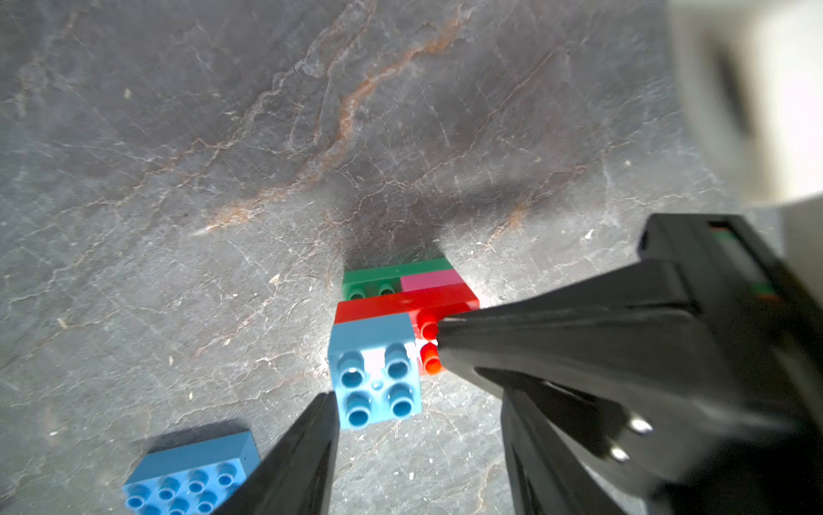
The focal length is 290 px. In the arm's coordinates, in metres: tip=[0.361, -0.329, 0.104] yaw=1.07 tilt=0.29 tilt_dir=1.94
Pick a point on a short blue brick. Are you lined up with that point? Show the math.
Short blue brick: pixel (373, 355)
Going straight down, the gripper lands at: (409, 389)
Offset right in the picture ≈ -0.013 m
Offset up in the picture ≈ 0.013 m
Picture right, in the arm's axes = (cos(yaw), sin(yaw)) = (cos(1.07), sin(1.07)) = (0.480, 0.877)
Picture up, in the arm's axes = (-sin(yaw), cos(yaw)) = (-0.877, 0.480)
Move = offset right × picture right + offset up × picture up = -0.013 × (0.480, 0.877) + 0.013 × (-0.877, 0.480) = (-0.018, -0.005) m
Target = tip + move = (0.361, -0.329) + (-0.018, -0.005) = (0.343, -0.334) m
Length of the move = √((-0.018)² + (-0.005)²) = 0.019 m
Lined up (within 0.02 m)? 0.019 < 0.02, so yes
